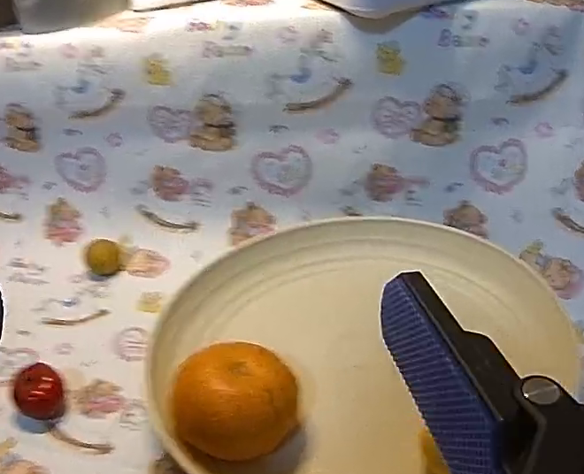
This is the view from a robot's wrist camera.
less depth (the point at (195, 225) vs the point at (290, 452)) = point at (290, 452)
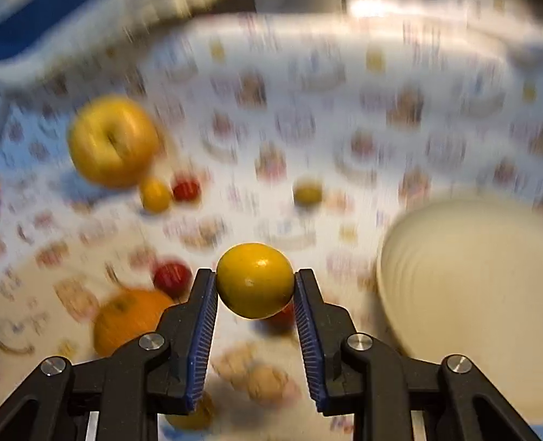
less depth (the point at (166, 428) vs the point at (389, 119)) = point at (166, 428)
